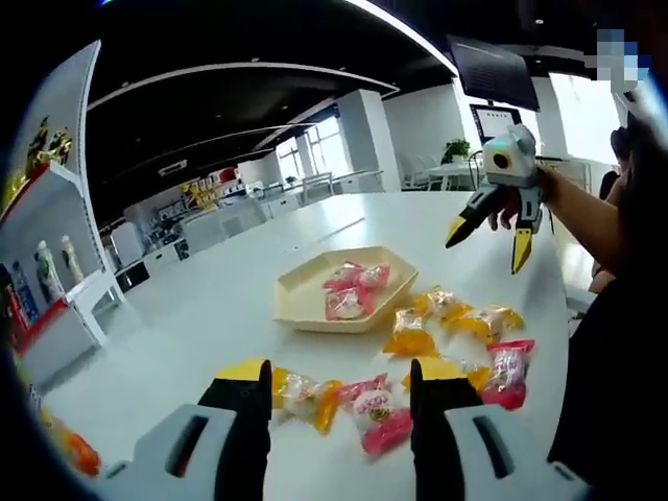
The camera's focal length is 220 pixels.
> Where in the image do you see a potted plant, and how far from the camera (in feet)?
(456, 148), 8 feet
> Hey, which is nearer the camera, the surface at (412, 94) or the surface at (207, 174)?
surface at (412, 94)
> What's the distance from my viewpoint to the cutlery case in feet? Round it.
No cutlery case visible
